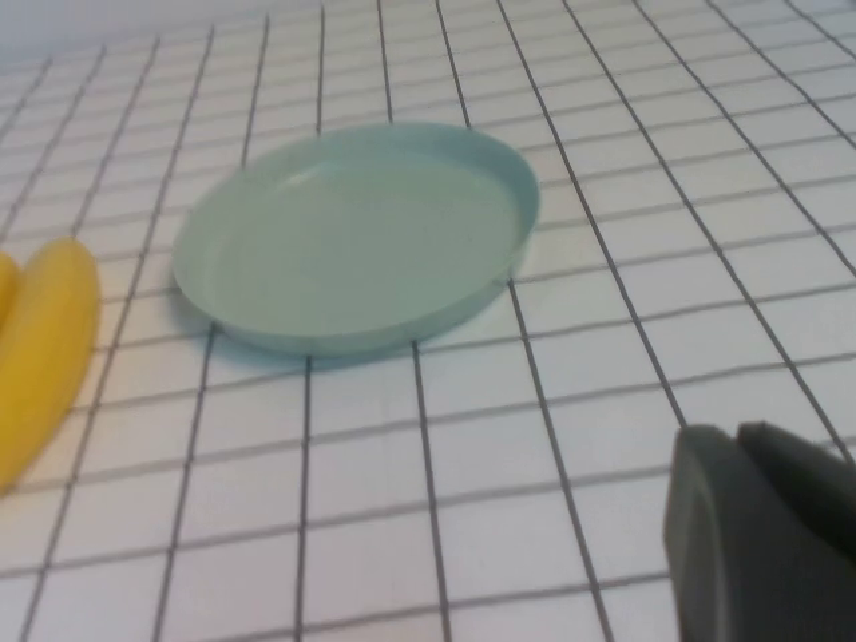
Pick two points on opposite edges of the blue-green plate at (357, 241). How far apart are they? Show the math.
Real size ≈ 18.2 cm
Opposite edges: (174, 271), (536, 211)
Size in pixels = √((536 − 174)² + (271 − 211)²) = 367 px
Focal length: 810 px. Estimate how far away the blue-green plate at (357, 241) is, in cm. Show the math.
Distance from the camera = focal length × real size ÷ size in pixels = 810 × 18.2 ÷ 367 = 40.2 cm
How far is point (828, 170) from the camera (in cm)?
41.9
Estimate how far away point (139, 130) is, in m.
0.581
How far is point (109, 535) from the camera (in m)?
0.311
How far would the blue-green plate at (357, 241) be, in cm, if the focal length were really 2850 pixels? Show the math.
Distance from the camera = focal length × real size ÷ size in pixels = 2850 × 18.2 ÷ 367 = 141.3 cm
